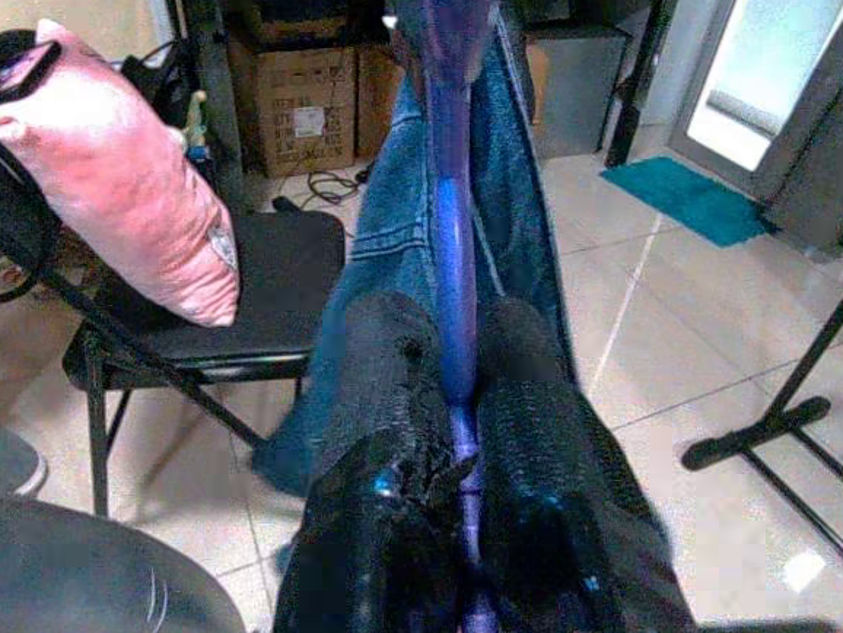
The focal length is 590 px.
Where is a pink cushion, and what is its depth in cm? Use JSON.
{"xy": [113, 171], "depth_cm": 64.8}
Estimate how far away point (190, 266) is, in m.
0.766
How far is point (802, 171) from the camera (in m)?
1.400
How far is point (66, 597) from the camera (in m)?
0.294
